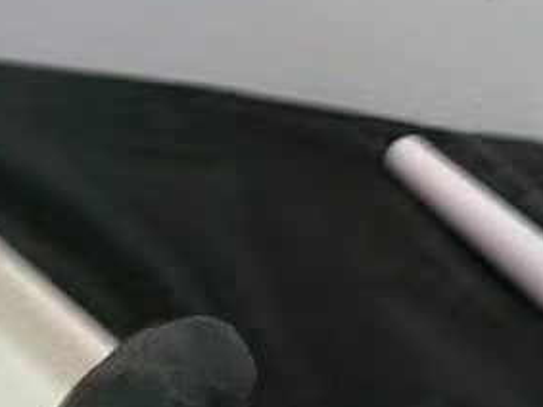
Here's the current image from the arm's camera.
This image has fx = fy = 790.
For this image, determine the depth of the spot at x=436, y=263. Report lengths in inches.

~17.9in.

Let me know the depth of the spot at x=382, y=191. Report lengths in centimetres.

~52.9cm.

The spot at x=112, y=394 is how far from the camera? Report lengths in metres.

~0.073m.

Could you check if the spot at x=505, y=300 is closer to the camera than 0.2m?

No.

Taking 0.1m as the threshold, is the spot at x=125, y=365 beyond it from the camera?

No.

